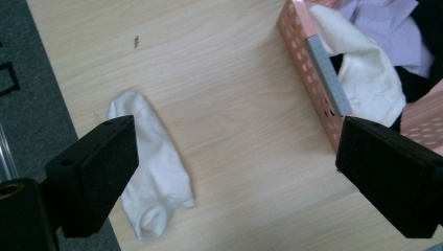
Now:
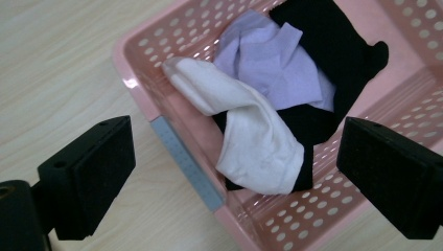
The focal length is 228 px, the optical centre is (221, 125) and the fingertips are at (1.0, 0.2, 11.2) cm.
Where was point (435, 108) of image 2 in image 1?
out of view
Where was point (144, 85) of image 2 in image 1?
[305, 4]
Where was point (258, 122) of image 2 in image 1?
[373, 66]
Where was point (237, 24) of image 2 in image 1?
out of view
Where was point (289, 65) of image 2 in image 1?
[397, 31]
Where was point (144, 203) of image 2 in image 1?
[250, 121]
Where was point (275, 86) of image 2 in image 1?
[383, 45]
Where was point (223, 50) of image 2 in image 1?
[344, 6]
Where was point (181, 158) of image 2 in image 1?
[327, 69]
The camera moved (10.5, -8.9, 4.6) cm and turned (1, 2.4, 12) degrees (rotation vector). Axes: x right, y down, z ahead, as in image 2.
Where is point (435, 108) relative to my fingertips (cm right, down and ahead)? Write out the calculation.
Match in image 1: out of view, so can't triangulate
Depth by eye ≈ 22.0 cm
Right of the camera ≈ 20.9 cm
Down from the camera ≈ -1.7 cm
From the fingertips = (right, down, depth) − fingertips = (20.9, -1.7, 22.0) − (1.0, 0.2, 11.2) = (19.9, -1.9, 10.8) cm
Would closing now pinch that exact spot? no
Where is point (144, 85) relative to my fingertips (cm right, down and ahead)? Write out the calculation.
Match in image 1: (305, 4)
Lens distortion: small
With the camera's turn undone = (305, 4) rotated by (-1, -2.4, -12) degrees = (268, -3)
Shift in x = 268 − 144 = 124 px
Pixels from centre = 268 − 221 = 47 px
Depth = (focal length × move right − pixels from centre × move ahead) ÷ shift = (228 × 10.5 − 47 × 4.6) ÷ 124 = (2394 − 216.2) ÷ 124 = 2177.8 ÷ 124 = 17.6 cm
Right of the camera = (x − centre x) × depth ÷ focal length = (144 − 221) × 17.6 ÷ 228 = -5.9 cm
Down from the camera = (y − centre y) × depth ÷ focal length = (85 − 125) × 17.6 ÷ 228 = -3.1 cm
From the fingertips = (right, down, depth) − fingertips = (-5.9, -3.1, 17.6) − (1.0, 0.2, 11.2) = (-6.9, -3.3, 6.4) cm
Would closing now pinch that exact spot? no
